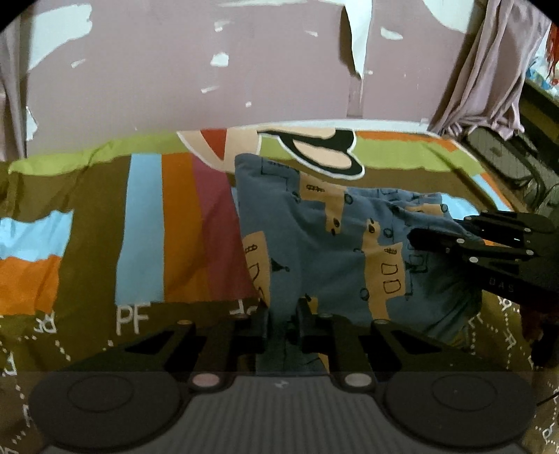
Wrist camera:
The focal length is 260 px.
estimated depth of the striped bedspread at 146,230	235 mm.
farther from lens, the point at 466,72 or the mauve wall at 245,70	The point at 466,72.
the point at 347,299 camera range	182 mm.
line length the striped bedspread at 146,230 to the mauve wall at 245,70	295 mm.
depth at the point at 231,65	330 mm.
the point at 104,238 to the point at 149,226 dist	51 mm.
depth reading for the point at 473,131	551 mm.
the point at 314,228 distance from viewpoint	189 mm.
